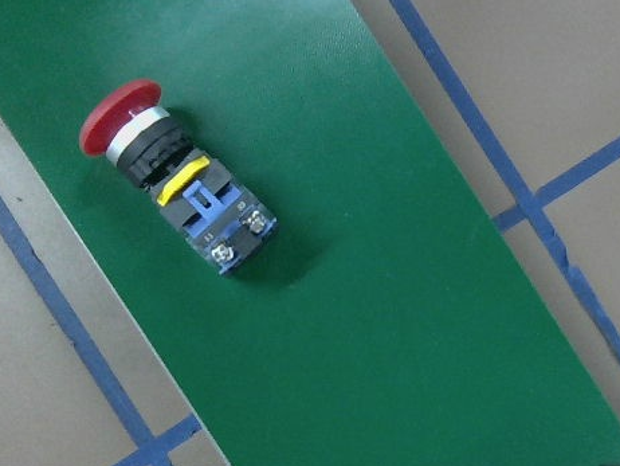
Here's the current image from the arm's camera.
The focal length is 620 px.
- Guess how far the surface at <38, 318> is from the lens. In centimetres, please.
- Roughly 32.9 centimetres from the viewpoint.
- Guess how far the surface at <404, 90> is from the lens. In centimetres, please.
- Roughly 25.7 centimetres from the viewpoint.
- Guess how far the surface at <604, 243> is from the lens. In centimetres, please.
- Roughly 32.2 centimetres from the viewpoint.
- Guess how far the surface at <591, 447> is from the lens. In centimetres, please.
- Roughly 24.8 centimetres from the viewpoint.
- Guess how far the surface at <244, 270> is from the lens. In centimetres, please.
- Roughly 25.8 centimetres from the viewpoint.
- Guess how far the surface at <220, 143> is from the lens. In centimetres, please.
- Roughly 26.1 centimetres from the viewpoint.
